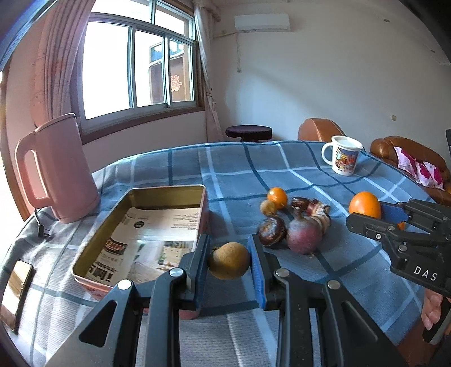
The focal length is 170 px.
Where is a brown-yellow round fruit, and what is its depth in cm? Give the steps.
Pixel: (229, 260)
Edge pixels: (209, 271), (249, 253)
Size in pixels = sqrt((249 - 209)**2 + (271 - 253)**2) = 44 px
True size ~ 2.7 cm
Distance = focal length * true size / size in pixels = 170 * 2.7 / 44 = 10.4 cm
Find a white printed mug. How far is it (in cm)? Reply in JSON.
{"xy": [344, 157], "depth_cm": 39.5}
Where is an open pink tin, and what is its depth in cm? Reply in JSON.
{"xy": [140, 225], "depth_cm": 26.5}
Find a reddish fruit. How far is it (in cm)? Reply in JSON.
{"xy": [304, 234], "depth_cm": 18.9}
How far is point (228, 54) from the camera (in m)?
1.999
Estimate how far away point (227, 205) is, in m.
0.311
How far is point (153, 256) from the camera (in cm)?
20.9
